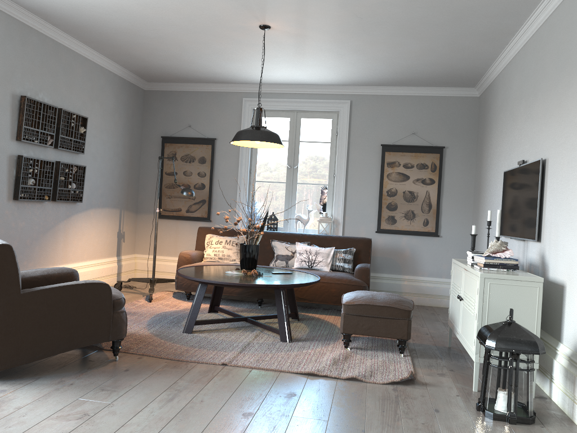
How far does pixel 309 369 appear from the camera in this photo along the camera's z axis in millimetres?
3358

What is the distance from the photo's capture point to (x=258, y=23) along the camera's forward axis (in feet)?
14.7

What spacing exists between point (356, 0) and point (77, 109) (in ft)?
10.8

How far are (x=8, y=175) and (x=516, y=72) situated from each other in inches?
185

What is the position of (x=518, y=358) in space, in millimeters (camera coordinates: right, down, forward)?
(1252, 792, 2719)

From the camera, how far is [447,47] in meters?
4.78

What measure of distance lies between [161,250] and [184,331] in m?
2.95

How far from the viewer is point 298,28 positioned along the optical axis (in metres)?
4.54

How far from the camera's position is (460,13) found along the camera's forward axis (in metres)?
3.99

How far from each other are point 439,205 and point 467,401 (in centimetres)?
358

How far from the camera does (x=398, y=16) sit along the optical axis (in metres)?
4.13

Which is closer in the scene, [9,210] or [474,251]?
[474,251]

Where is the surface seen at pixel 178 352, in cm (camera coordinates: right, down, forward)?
(-79, 100, 360)

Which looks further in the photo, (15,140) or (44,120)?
(44,120)

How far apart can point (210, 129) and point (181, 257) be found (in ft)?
6.64

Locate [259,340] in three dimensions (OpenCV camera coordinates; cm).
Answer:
(-24, 104, 406)

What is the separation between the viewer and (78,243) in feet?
18.5

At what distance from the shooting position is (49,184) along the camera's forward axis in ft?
16.4

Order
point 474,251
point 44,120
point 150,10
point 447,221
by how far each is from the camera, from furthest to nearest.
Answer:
point 447,221, point 44,120, point 150,10, point 474,251

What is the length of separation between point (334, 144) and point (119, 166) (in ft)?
9.19

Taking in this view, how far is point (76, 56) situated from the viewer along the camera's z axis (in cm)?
540

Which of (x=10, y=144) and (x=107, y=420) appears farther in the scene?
(x=10, y=144)

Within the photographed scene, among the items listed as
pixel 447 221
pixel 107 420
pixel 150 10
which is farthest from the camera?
pixel 447 221
